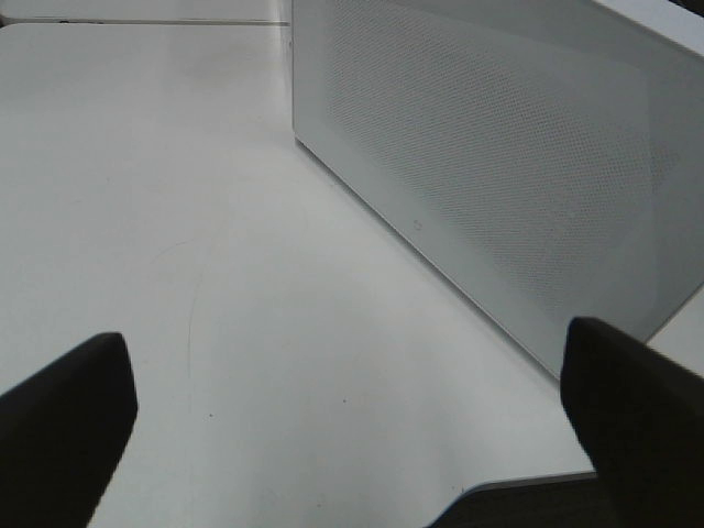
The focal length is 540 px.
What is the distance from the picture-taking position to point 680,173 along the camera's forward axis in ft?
0.81

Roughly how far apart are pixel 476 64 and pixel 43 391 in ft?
0.93

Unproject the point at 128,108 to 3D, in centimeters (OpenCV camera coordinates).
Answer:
(-22.8, -13.6, 56.4)

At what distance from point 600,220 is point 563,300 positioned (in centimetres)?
7.0

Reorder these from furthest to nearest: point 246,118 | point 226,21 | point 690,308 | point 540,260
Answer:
point 226,21 → point 246,118 → point 690,308 → point 540,260

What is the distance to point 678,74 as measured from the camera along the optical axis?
230 mm

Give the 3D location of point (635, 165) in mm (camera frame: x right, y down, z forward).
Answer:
(138, -36, 264)

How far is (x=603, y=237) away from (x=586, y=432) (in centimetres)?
20.9

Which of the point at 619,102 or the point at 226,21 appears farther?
the point at 226,21

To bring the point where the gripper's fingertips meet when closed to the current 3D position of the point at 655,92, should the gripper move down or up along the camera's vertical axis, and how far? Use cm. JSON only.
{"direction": "up", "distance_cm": 9.6}

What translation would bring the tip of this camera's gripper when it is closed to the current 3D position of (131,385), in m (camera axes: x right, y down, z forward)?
(-0.048, 0.001, 0.001)

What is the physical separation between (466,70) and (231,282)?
24.1 centimetres

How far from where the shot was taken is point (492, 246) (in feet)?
1.24

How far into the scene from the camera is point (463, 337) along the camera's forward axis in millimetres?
421

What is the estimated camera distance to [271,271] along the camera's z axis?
447 millimetres

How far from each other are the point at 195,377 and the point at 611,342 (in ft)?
1.08

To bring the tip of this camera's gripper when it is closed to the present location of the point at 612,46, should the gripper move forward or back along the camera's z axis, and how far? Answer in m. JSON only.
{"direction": "forward", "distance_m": 0.127}

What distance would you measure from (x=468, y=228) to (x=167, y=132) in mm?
324

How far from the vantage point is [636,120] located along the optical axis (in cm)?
25.4

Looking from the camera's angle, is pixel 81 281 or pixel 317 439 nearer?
pixel 317 439

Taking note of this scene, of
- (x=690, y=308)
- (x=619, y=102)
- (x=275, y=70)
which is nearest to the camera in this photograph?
(x=619, y=102)

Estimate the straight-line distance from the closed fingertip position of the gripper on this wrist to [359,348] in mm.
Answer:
292

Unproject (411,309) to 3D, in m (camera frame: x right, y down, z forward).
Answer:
(0.050, 0.056, 0.433)

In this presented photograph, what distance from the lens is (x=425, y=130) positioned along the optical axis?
37.6 centimetres

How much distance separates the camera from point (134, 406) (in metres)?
0.12

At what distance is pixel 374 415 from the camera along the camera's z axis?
0.38 meters

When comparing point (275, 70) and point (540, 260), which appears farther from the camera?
point (275, 70)
